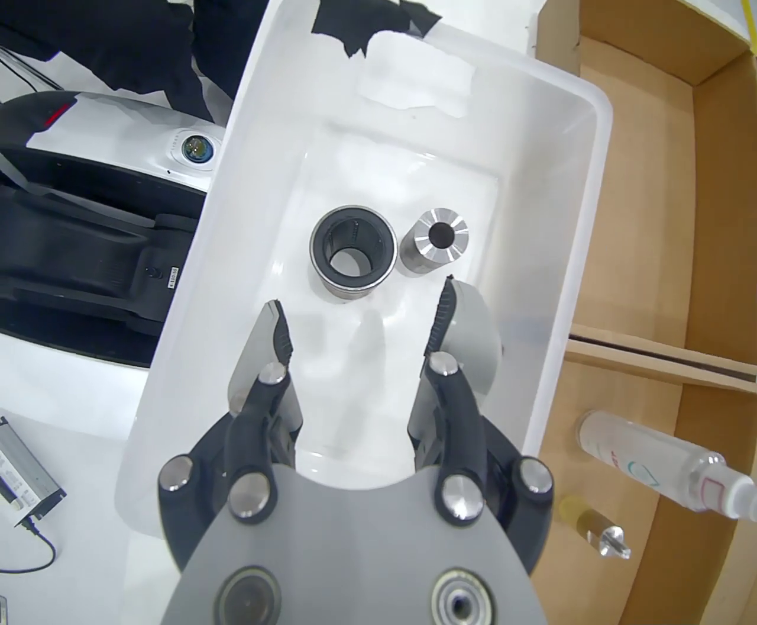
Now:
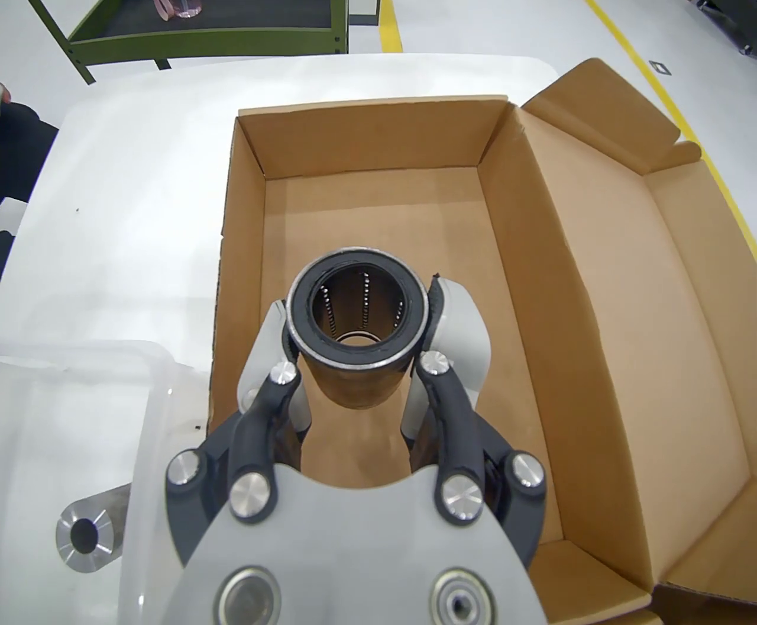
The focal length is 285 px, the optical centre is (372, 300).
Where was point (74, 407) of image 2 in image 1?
[360, 157]
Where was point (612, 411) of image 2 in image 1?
out of view
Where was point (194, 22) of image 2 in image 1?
out of view
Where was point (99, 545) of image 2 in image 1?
[456, 245]
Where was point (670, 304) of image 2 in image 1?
out of view
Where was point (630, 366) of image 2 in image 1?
out of view
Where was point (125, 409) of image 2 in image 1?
[410, 172]
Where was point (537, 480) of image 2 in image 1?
on the gripper
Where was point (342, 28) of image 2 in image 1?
out of view
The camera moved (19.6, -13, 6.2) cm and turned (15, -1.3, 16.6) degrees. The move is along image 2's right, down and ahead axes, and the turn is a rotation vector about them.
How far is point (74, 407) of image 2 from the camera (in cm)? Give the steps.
In image 1: (360, 157)
Lens distortion: too large to triangulate
Depth ≈ 19.8 cm
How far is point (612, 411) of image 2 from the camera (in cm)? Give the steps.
In image 1: out of view, so can't triangulate
Depth ≈ 13.9 cm
